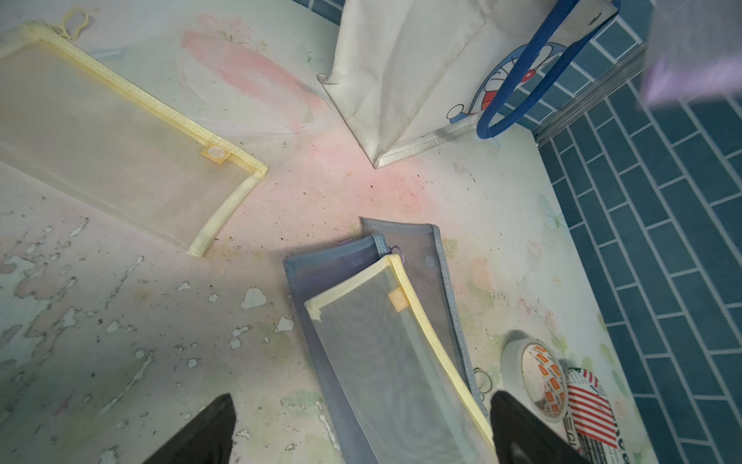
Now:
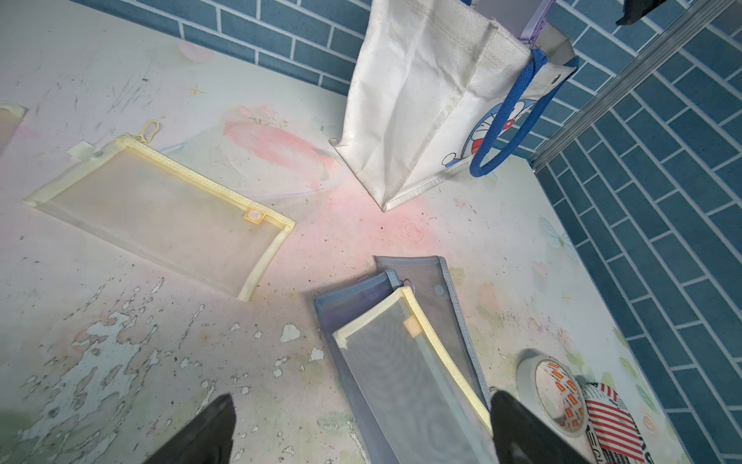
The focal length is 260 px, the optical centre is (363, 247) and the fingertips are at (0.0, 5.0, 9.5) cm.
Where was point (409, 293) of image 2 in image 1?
[397, 262]
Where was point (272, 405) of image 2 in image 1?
[226, 381]
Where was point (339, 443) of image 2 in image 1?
[305, 425]
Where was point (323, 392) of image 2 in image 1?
[289, 368]
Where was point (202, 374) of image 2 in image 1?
[136, 342]
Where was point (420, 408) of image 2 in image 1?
[400, 388]
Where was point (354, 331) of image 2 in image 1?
[331, 301]
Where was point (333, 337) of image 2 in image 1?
[304, 307]
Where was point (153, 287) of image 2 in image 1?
[72, 229]
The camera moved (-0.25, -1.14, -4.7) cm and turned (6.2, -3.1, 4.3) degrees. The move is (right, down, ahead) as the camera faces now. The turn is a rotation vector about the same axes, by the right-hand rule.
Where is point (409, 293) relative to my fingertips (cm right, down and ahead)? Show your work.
Match in image 1: (397, 262)
Lens distortion: small
Without the rotation = (397, 262) rotated by (-6.2, 3.1, -4.3) degrees = (414, 288)
Shift in x = 414 − 409 = 5 px, too small to triangulate
Depth ≈ 34.5 cm
Right of the camera ≈ 6.1 cm
Down from the camera ≈ 5.7 cm
Offset = (right, down, depth) − fingertips = (6.1, 5.7, 34.5) − (0.0, 5.0, 9.5) = (6.1, 0.7, 25.0) cm
Between the fingers? no
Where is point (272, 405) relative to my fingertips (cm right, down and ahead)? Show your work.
Match in image 1: (226, 381)
Lens distortion: small
Without the rotation = (226, 381) rotated by (-6.2, 3.1, -4.3) degrees = (247, 425)
Shift in x = 247 − 272 = -25 px
Pixels from centre = 247 − 363 = -116 px
Depth = (focal length × move right − pixels from centre × move ahead) / shift = (260 × (-0.25) − (-116) × (-4.7)) / (-25) = (-65 − 545.2) / (-25) = -610.2 / (-25) = 24.4 cm
Right of the camera ≈ -8.5 cm
Down from the camera ≈ 13.7 cm
Offset = (right, down, depth) − fingertips = (-8.5, 13.7, 24.4) − (0.0, 5.0, 9.5) = (-8.5, 8.7, 14.9) cm
Between the fingers? no
